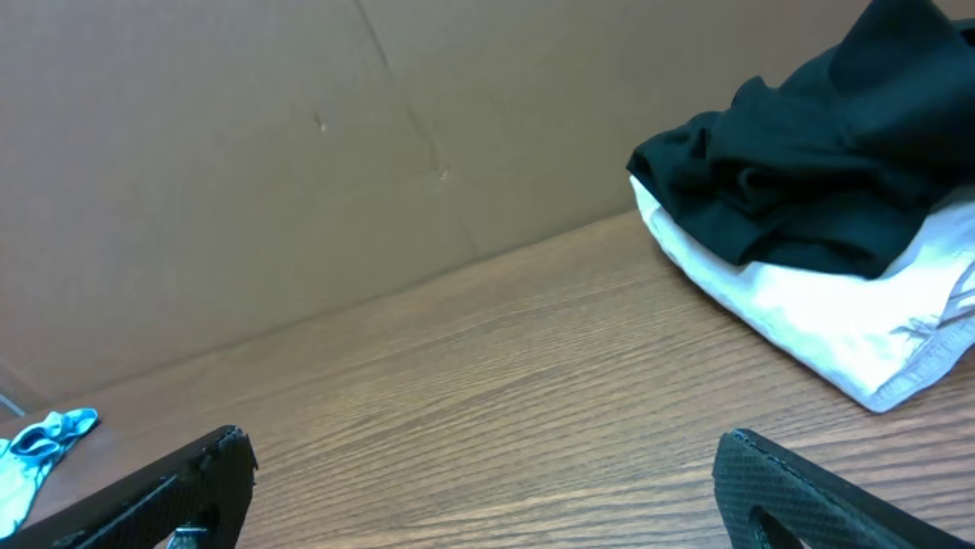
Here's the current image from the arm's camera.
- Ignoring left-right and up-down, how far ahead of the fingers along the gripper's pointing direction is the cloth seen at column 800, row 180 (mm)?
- Close to 211 mm.
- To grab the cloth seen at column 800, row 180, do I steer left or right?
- right
